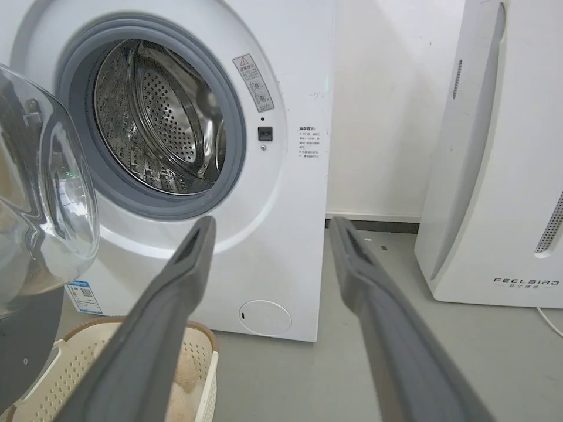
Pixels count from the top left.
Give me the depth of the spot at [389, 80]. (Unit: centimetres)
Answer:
83.8 centimetres
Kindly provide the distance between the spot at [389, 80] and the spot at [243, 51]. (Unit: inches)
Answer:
23.5 inches
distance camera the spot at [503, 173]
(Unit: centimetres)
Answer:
55.7 centimetres
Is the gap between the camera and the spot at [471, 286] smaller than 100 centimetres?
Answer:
yes
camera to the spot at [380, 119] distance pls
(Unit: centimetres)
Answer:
88.9 centimetres
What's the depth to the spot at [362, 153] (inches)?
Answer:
37.1 inches
